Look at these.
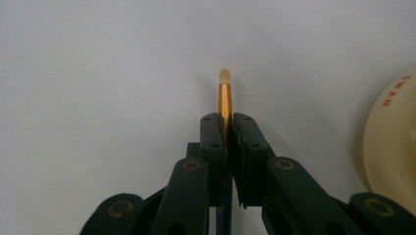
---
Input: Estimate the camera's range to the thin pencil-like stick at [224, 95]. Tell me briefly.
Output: 10.9 cm.
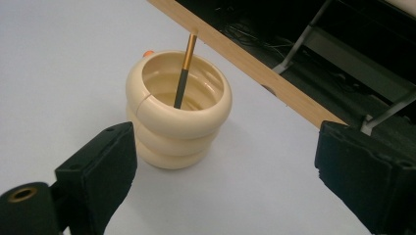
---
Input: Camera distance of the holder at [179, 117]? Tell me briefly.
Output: 17.7 cm from the camera.
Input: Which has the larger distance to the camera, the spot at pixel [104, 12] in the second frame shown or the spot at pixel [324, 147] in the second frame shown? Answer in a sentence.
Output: That's the spot at pixel [104, 12] in the second frame shown.
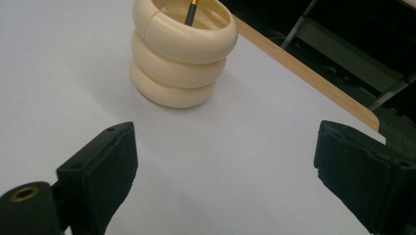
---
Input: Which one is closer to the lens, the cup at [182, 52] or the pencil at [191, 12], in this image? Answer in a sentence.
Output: That would be the cup.
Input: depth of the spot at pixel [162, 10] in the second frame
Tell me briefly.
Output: Roughly 49.2 cm from the viewpoint.
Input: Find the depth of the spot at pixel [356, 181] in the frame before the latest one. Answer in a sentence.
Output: It's 7.2 cm away.
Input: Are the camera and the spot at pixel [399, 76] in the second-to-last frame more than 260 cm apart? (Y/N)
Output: N.
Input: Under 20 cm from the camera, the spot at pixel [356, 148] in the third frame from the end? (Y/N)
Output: Y.
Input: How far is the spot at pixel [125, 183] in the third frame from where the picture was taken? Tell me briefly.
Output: Looks like 8.4 cm.
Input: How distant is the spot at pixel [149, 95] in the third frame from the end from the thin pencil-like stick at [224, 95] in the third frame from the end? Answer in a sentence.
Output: It comes to 4.5 cm.
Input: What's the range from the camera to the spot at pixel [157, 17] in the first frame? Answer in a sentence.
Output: That's 12.8 cm.
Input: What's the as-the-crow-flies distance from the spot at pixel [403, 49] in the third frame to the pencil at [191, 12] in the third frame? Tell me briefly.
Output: approx 164.5 cm
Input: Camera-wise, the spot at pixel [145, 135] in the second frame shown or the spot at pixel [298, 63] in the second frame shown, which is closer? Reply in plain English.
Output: The spot at pixel [145, 135] in the second frame shown, by the look of it.
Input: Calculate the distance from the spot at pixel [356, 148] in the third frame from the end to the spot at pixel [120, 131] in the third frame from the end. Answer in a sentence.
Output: It's about 13.4 cm.
